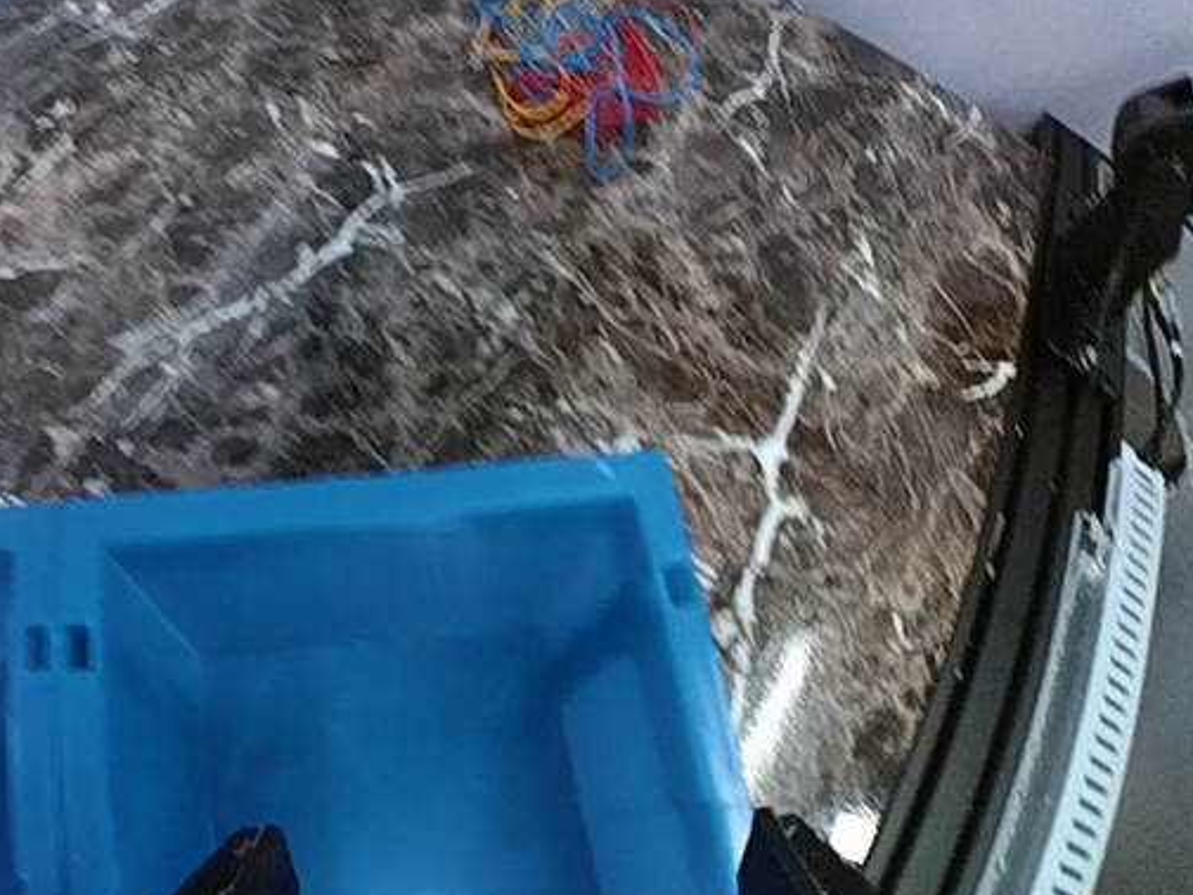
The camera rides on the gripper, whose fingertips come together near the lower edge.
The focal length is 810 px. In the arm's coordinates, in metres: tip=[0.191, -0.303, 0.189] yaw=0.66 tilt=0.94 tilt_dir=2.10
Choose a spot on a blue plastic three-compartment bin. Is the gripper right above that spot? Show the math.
Blue plastic three-compartment bin: pixel (450, 675)
Going straight down, the gripper lands at: (427, 857)
Offset right in the image ≈ 0.007 m
Offset up in the image ≈ 0.064 m
Image right, in the arm's axes = (cos(yaw), sin(yaw)) = (cos(0.66), sin(0.66)) = (0.790, 0.613)
Image up, in the arm's axes = (-sin(yaw), cos(yaw)) = (-0.613, 0.790)
Move = offset right × image right + offset up × image up = 0.007 × (0.790, 0.613) + 0.064 × (-0.613, 0.790) = (-0.034, 0.055) m
New position = tip + move = (0.191, -0.303) + (-0.034, 0.055) = (0.157, -0.248) m
Distance to move = √((-0.034)² + 0.055²) = 0.065 m
Lined up (within 0.02 m)? 0.065 ≥ 0.02, so no
